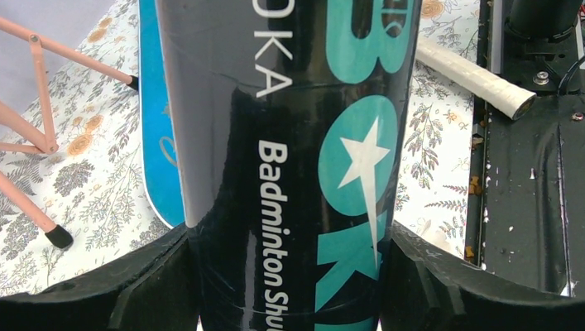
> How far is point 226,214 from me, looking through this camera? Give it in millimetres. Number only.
85
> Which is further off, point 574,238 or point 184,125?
point 574,238
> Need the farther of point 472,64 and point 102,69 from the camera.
point 102,69
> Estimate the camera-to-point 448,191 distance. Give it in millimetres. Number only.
332
